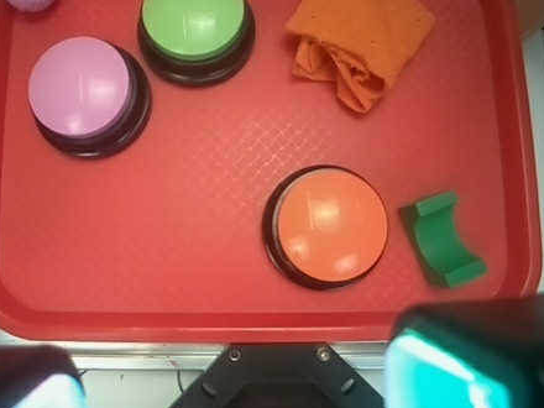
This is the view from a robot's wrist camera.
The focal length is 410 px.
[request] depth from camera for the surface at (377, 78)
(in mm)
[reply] The camera is 308 mm from the surface at (377, 78).
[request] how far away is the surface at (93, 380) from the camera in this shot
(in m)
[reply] Looks like 0.284 m.
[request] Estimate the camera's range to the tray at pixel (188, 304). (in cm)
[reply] It's about 28.7 cm away.
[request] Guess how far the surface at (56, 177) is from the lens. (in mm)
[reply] The surface at (56, 177) sits about 292 mm away.
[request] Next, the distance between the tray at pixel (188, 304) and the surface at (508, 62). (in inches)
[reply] That's roughly 12.1 in.
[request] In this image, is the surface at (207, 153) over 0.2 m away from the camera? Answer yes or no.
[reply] Yes.
